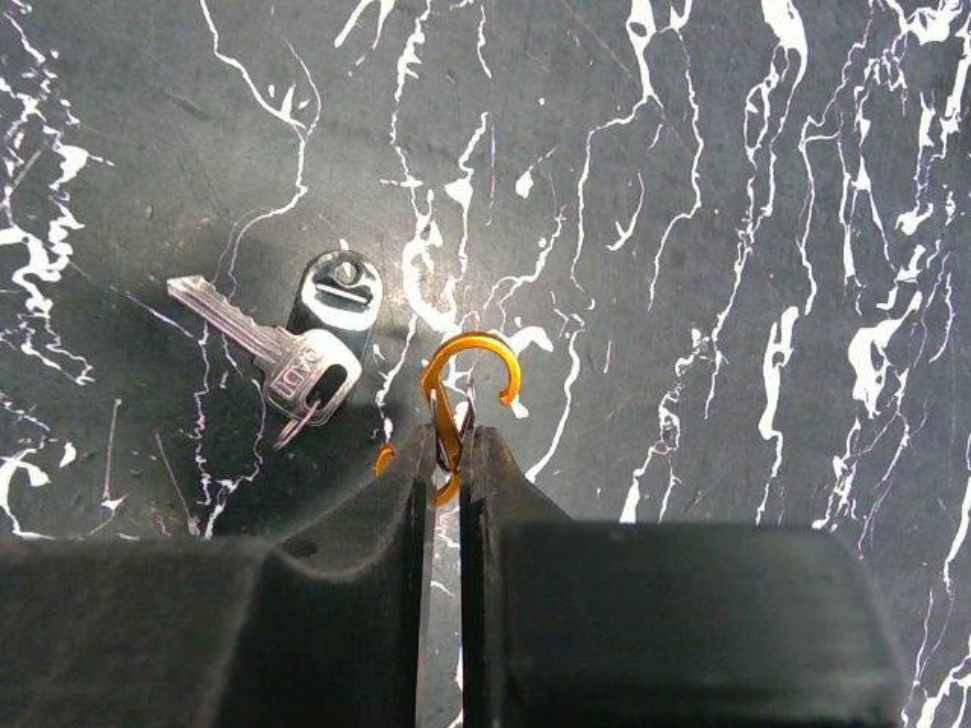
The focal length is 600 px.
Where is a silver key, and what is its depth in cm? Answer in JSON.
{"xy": [292, 360], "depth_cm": 16.1}
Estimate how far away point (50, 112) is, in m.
0.14
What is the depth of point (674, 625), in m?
0.03
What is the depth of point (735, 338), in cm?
22.1
